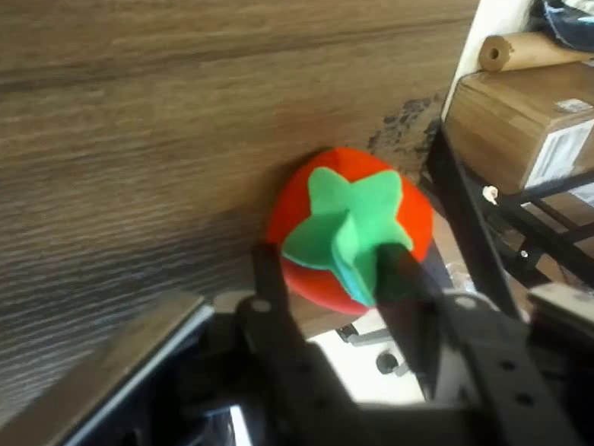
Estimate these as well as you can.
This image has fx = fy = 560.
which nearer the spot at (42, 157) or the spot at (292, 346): the spot at (292, 346)
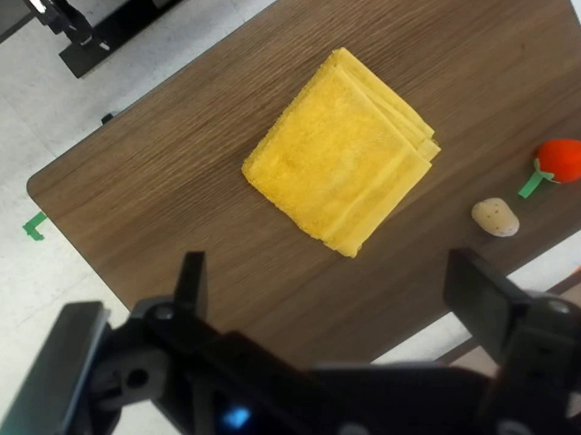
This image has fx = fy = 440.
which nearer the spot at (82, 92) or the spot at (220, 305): the spot at (220, 305)
